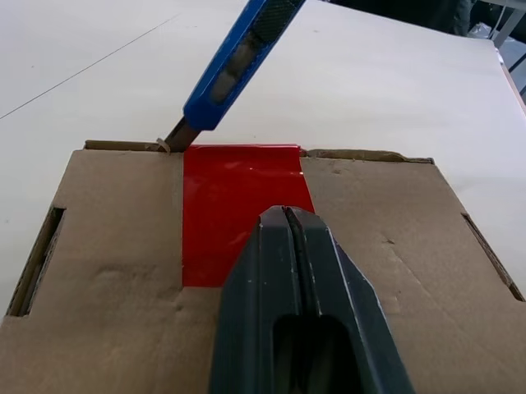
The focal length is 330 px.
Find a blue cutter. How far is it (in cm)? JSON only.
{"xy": [264, 20], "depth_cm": 9.1}
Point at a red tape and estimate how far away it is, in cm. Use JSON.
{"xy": [233, 182], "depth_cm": 11.6}
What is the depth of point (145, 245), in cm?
9.8
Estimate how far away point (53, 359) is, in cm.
7.3
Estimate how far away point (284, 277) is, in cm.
6.3
